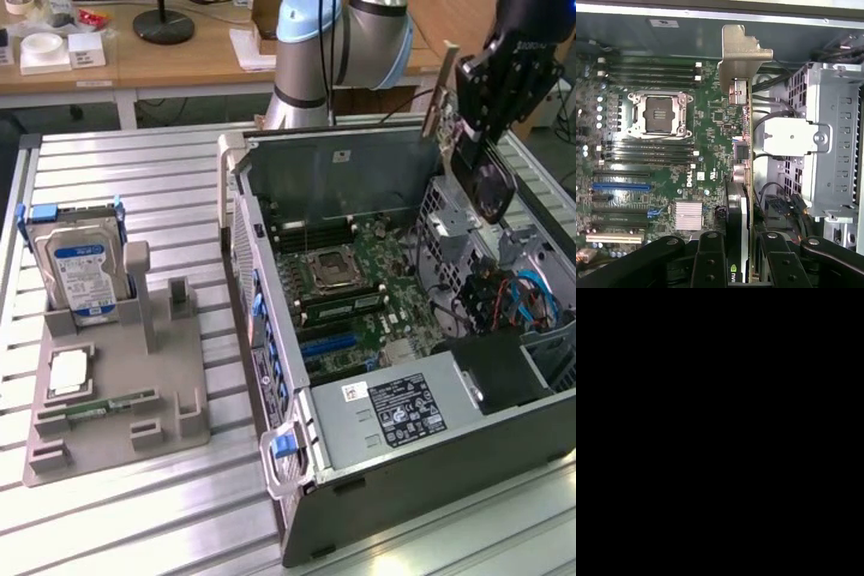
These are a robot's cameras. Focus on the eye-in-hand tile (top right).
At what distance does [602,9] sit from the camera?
23.0 centimetres

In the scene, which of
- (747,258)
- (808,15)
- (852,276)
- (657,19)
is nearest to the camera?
(852,276)

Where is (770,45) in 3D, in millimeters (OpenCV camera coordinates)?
(66, -129, 306)

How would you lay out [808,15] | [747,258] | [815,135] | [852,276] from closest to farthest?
[852,276], [747,258], [808,15], [815,135]

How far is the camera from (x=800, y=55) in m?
0.340

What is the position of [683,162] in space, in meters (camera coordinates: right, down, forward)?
(-0.057, 0.029, 0.377)

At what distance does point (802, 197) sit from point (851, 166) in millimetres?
75

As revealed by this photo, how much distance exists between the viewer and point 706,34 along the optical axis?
283 mm

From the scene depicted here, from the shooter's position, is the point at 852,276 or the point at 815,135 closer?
the point at 852,276

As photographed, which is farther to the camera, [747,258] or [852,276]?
[747,258]

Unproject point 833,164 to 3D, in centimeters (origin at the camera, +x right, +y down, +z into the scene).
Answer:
(14.7, 2.7, 30.1)

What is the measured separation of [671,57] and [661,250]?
0.336 meters

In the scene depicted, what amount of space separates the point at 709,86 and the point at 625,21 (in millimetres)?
150

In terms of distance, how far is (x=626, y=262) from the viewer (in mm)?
84

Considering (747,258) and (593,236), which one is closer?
(747,258)

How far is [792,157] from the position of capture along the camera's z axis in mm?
346

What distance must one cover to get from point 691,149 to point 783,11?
229 mm

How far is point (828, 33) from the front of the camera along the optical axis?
257mm

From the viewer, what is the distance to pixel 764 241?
101mm

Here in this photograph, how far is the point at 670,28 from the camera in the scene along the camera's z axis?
0.279m

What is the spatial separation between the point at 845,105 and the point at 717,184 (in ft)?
0.716

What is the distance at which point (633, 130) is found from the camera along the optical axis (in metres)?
0.377

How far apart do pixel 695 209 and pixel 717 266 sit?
30.3 cm
